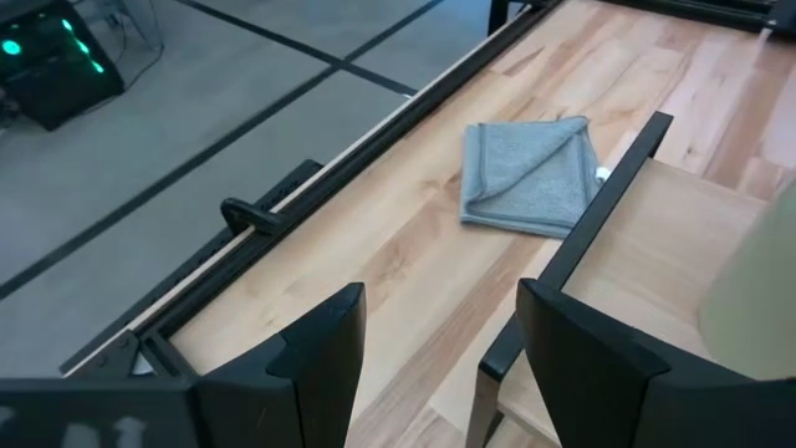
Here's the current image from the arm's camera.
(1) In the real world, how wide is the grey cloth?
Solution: Maybe 14.6 centimeters.
